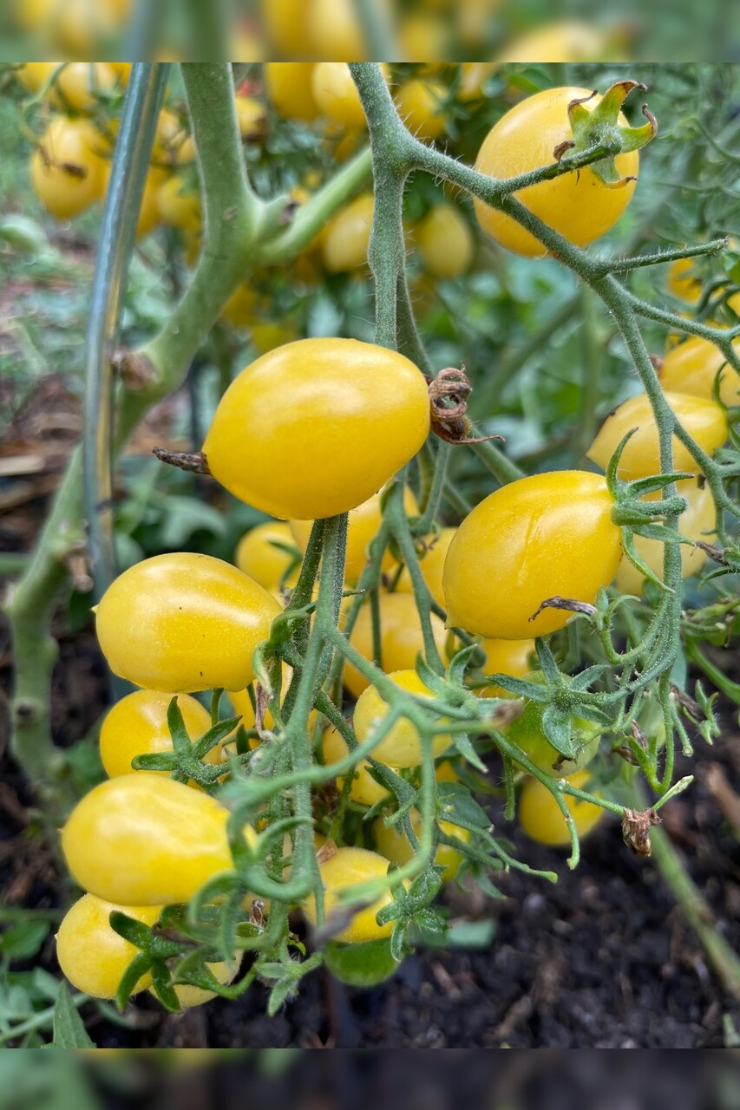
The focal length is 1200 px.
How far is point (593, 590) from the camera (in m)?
0.208
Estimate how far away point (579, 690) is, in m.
0.202
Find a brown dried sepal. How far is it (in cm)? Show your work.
Position in the image: (452, 407)
Edges: (444, 368), (462, 443)
Span in the image = √((462 - 444)² + (443 - 368)²) = 77 px
Actual span ≈ 1.4 cm
Distance = focal length × actual span / span in the image = 1200 × 1.4 / 77 = 21.8 cm
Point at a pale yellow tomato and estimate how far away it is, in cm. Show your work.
Position in the image: (687, 527)
Edges: (622, 593), (713, 499)
Span in the image = √((713 - 622)² + (593 - 499)²) = 131 px
Actual span ≈ 2.7 cm
Distance = focal length × actual span / span in the image = 1200 × 2.7 / 131 = 24.7 cm
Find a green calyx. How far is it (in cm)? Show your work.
Position in the image: (605, 132)
Edges: (592, 169), (631, 81)
Span in the image = √((631 - 592)² + (169 - 81)²) = 96 px
Actual span ≈ 1.6 cm
Distance = focal length × actual span / span in the image = 1200 × 1.6 / 96 = 20.0 cm
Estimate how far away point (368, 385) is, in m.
0.191
